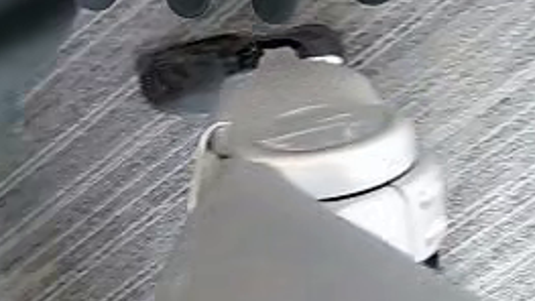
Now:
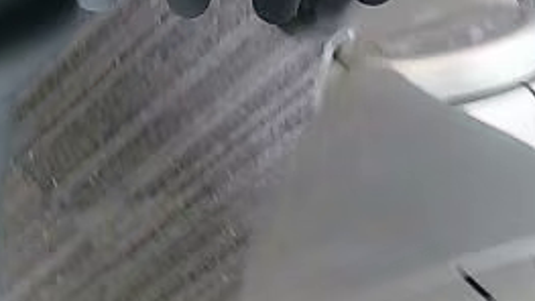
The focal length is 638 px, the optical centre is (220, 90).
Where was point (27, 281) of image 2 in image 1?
out of view
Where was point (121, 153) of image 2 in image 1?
out of view
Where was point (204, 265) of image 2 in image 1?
out of view
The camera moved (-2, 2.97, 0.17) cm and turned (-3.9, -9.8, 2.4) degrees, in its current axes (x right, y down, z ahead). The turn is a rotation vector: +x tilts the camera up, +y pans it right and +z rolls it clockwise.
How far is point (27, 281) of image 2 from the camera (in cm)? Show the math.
Same point in image 1: out of view, so can't triangulate
Depth by eye ≈ 71.9 cm
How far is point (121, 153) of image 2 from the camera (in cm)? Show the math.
Same point in image 1: out of view, so can't triangulate
Depth by eye ≈ 64.7 cm
